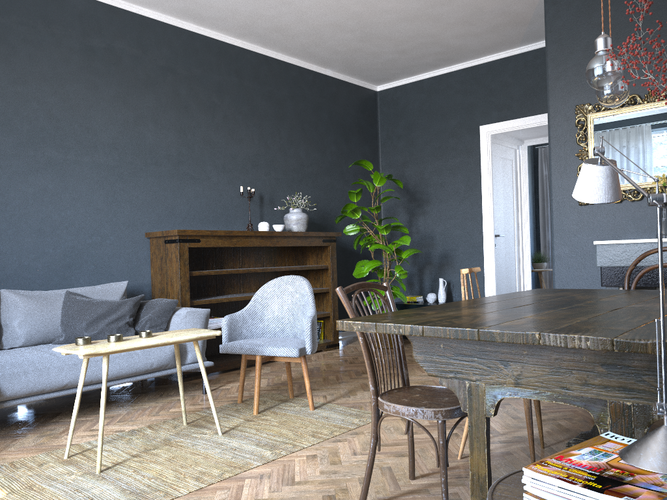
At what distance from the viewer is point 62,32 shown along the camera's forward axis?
166 inches

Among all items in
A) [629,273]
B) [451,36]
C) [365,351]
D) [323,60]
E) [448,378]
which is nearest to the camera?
[448,378]

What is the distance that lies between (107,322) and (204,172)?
1879 millimetres

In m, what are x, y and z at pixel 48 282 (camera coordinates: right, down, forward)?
(-2.02, 0.17, 4.10)

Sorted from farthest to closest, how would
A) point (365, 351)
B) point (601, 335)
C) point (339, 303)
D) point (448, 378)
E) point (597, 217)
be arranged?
point (339, 303) → point (597, 217) → point (365, 351) → point (448, 378) → point (601, 335)

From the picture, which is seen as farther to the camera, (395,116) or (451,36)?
(395,116)

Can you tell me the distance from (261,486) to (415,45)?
15.4 feet

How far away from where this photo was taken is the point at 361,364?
4.90 m

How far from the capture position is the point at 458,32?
17.8ft

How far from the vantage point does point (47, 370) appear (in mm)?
3183

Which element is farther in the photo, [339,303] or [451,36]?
[339,303]

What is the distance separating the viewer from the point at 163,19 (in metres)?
4.84

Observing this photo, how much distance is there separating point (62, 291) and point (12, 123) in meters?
1.20

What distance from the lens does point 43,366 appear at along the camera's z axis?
320cm

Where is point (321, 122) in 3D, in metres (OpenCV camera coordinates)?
(-0.13, -1.50, 6.32)

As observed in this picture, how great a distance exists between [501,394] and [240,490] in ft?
3.98

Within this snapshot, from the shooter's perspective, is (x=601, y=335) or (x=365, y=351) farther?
(x=365, y=351)

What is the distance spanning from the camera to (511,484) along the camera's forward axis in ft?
3.82

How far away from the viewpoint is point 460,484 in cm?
230

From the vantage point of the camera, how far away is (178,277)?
174 inches

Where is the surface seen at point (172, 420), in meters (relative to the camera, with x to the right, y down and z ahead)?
(-0.94, 0.94, 3.36)

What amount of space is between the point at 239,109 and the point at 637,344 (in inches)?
188

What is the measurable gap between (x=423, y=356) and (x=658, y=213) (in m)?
0.90
